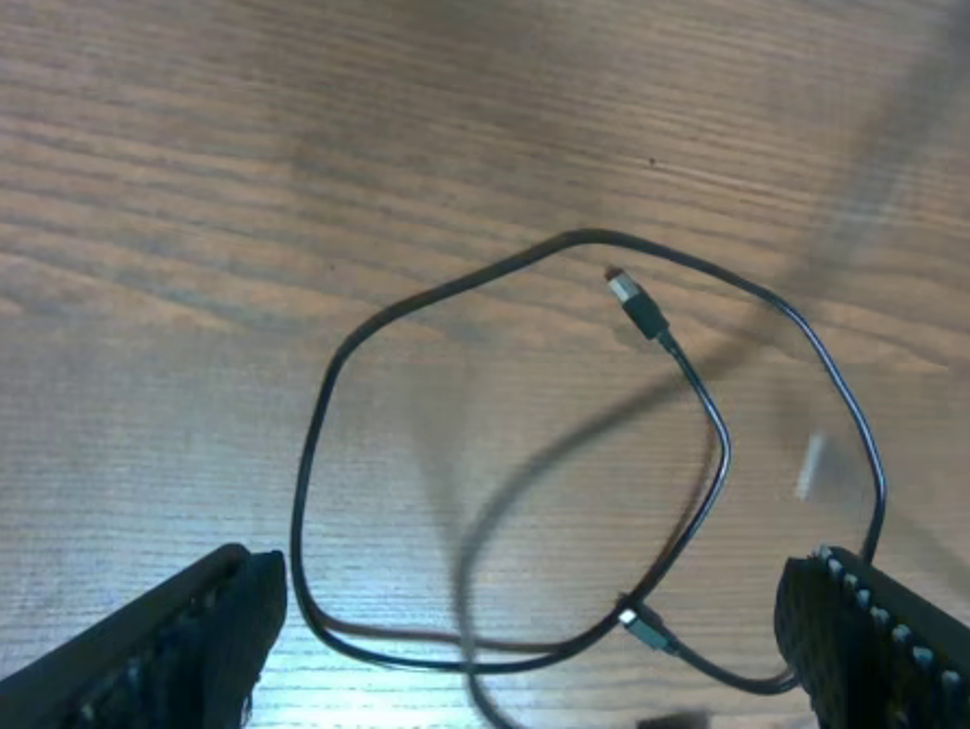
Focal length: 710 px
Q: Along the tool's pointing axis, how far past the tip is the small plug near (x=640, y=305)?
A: 0.24 meters.
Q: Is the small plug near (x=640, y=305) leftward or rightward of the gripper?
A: Right.
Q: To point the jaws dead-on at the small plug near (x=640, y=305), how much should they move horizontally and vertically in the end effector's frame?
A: Right by 0.05 meters / down by 0.06 meters.
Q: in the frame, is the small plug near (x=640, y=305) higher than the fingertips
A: Yes.
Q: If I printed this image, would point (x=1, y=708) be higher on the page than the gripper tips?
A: No.
